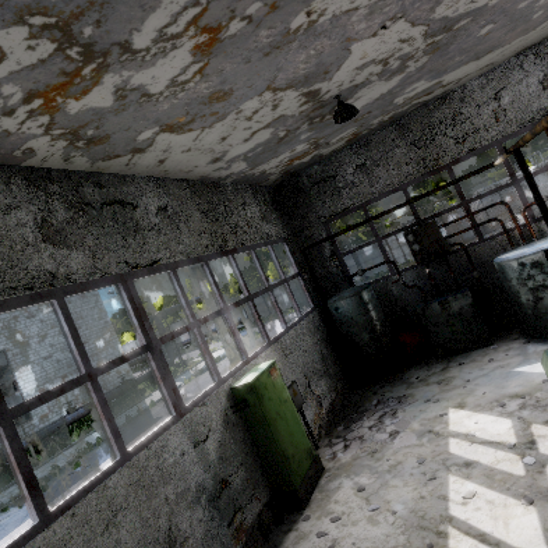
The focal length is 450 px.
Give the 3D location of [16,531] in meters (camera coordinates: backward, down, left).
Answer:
(-13.27, 8.16, 8.19)

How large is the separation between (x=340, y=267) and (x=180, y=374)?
22530 millimetres

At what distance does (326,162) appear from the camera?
14632mm

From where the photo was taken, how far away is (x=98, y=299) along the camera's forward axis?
38.0m

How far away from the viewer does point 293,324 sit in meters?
12.3

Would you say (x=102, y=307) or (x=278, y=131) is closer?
(x=278, y=131)

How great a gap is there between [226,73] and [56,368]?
103ft

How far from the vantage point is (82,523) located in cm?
479

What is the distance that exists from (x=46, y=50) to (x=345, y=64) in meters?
5.21

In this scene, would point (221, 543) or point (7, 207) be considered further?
point (221, 543)

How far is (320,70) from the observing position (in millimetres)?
7517

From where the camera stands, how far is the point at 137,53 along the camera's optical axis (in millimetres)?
4753

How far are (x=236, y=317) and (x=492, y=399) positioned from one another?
45.0 metres

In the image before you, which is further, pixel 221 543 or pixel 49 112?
pixel 221 543

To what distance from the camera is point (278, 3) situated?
511cm

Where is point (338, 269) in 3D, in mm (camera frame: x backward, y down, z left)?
(-15015, -141, -2026)

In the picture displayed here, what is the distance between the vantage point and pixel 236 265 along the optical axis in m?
10.7

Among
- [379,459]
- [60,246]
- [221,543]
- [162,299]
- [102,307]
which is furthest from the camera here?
[162,299]

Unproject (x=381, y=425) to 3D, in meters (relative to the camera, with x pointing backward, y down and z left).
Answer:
(-10.34, 3.42, -2.35)

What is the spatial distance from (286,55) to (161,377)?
5150 millimetres

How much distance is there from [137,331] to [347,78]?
5.95 meters

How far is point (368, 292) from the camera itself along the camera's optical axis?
13.8m

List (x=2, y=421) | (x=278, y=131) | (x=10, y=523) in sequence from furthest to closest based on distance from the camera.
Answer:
(x=10, y=523)
(x=278, y=131)
(x=2, y=421)
